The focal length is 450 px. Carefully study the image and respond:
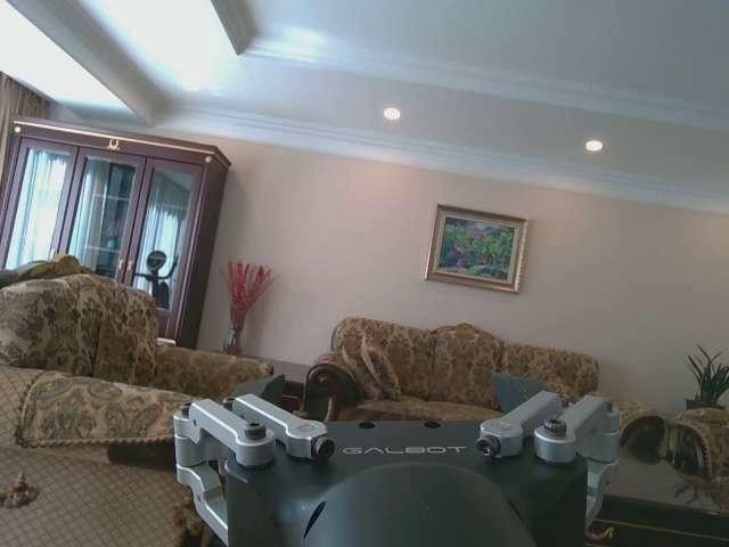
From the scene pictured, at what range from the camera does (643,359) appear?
3.73 metres

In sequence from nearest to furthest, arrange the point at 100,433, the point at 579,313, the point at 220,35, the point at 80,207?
the point at 100,433
the point at 220,35
the point at 80,207
the point at 579,313

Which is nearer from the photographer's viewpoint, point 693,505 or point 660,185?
point 693,505

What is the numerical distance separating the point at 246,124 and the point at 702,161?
3.62 m

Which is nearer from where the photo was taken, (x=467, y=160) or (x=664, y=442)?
(x=664, y=442)

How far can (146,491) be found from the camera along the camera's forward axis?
1.38 meters

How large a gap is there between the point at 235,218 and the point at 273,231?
0.35 meters

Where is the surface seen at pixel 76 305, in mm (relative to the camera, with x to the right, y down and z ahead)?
(-1070, 98, 1648)

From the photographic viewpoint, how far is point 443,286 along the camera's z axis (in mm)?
3758

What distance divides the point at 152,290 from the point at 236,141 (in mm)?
1432

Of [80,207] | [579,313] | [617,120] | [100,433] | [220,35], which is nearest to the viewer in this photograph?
[100,433]

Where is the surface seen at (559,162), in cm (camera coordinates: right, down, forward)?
(165.1, -99.7, 380.4)

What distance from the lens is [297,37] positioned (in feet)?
9.02

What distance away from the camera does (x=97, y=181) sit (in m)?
3.39

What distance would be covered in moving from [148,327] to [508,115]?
267.8 cm

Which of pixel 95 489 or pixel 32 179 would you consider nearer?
pixel 95 489

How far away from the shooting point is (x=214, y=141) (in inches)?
150.17

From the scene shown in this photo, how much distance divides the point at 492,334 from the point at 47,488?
3122 mm

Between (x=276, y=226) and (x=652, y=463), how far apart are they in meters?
3.01

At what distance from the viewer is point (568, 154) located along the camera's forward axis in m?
3.64

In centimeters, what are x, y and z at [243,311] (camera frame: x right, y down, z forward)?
(-97.0, 25.5, 354.6)

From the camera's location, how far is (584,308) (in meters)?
3.76

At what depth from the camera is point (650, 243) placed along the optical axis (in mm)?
3808
